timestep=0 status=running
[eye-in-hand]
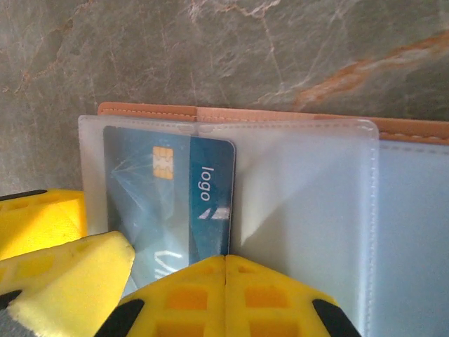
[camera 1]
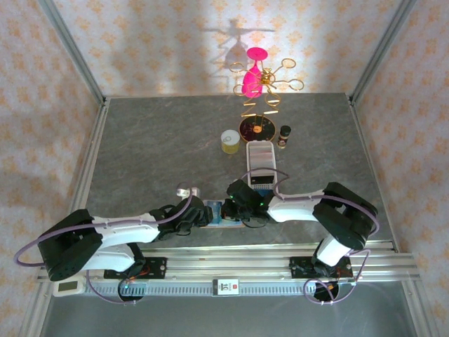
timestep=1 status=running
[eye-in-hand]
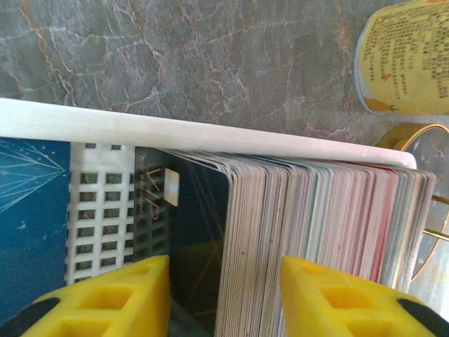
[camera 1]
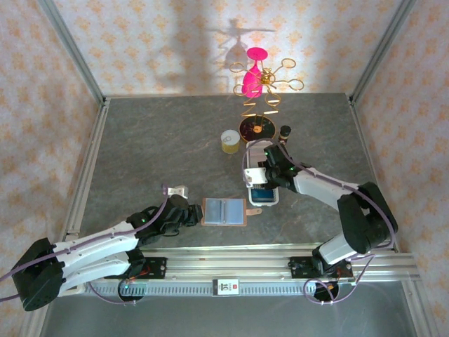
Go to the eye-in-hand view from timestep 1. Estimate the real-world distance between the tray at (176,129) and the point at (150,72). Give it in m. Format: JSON {"value_m": 0.046}
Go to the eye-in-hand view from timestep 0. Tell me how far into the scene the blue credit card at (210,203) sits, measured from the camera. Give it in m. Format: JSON {"value_m": 0.089}
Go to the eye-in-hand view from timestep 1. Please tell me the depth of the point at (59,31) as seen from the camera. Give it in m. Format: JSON {"value_m": 0.096}
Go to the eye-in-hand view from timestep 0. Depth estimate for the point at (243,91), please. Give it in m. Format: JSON {"value_m": 0.087}
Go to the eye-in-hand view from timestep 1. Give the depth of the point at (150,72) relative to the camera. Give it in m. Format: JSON {"value_m": 0.115}
